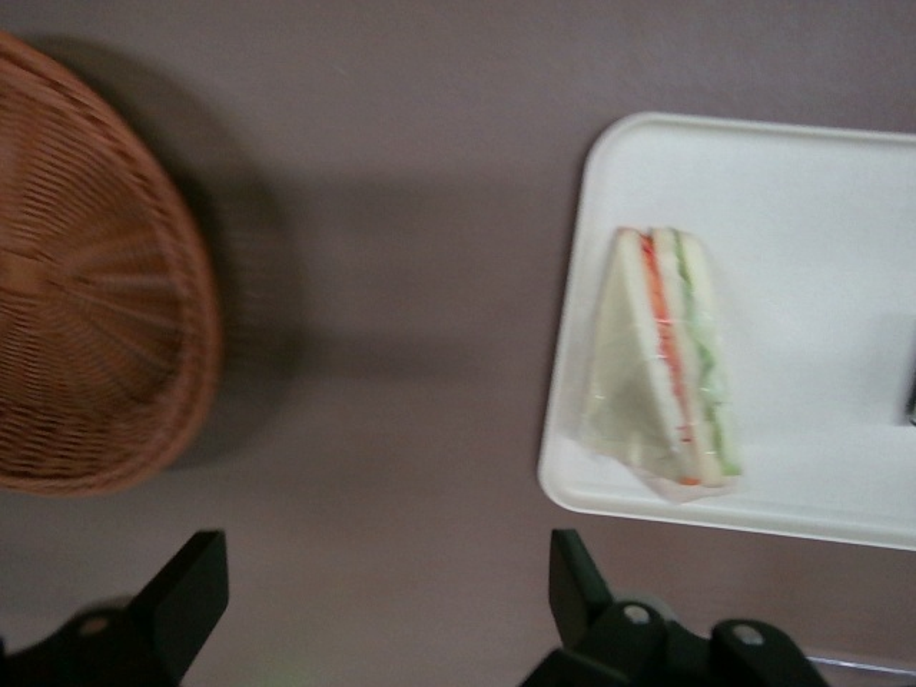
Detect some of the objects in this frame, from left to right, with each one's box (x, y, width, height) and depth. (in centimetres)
brown wicker basket: [0, 31, 222, 464], 37.7 cm
white plastic tray: [540, 113, 376, 437], 31.8 cm
wrapped sandwich: [585, 229, 155, 258], 33.6 cm

